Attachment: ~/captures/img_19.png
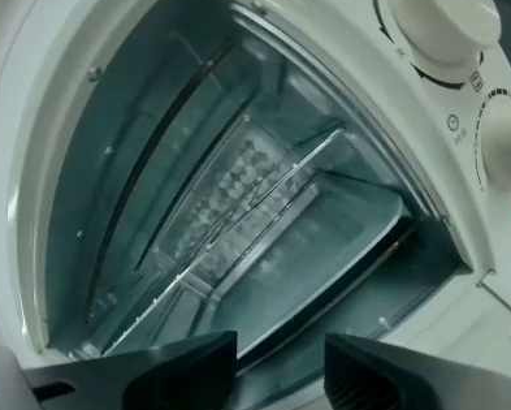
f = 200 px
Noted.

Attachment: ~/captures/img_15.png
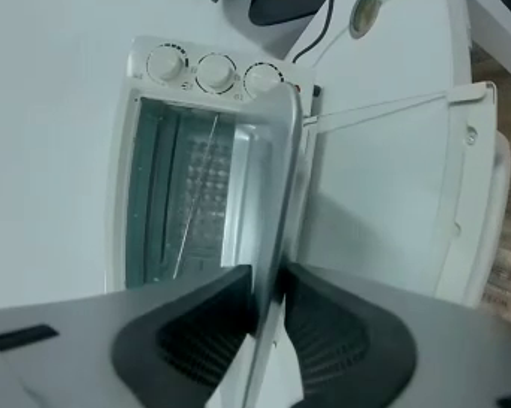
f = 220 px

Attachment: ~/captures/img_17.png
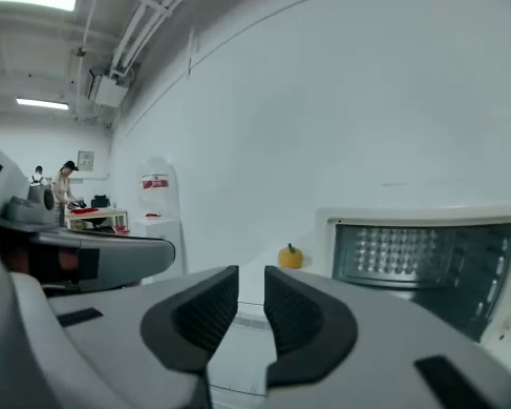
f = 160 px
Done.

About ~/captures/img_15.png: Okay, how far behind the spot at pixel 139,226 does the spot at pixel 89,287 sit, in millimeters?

364 mm

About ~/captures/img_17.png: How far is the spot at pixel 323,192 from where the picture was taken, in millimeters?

586 mm

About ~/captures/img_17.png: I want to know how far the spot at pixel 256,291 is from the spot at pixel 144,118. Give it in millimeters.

2277 mm

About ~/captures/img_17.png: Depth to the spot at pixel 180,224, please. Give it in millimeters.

1151 mm

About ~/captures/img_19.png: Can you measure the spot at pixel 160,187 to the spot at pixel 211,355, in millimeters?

245 mm

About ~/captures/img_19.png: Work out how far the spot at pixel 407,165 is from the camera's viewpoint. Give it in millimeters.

70 mm

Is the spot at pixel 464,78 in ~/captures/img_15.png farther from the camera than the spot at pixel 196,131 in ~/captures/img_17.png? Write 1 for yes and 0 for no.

0

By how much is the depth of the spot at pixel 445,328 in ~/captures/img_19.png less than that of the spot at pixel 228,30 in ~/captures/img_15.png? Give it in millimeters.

502 mm

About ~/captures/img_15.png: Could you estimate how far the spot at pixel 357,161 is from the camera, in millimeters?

202 mm

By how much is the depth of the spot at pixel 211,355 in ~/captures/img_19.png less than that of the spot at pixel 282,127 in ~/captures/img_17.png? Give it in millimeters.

590 mm

